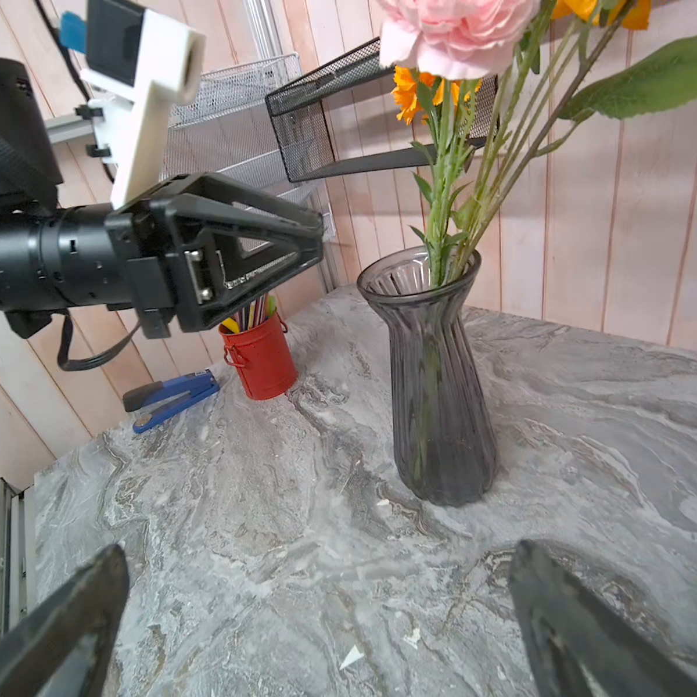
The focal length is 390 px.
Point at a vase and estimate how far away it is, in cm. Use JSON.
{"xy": [442, 387], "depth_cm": 31.1}
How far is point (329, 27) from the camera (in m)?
0.65
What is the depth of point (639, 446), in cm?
37.2
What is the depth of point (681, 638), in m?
0.26
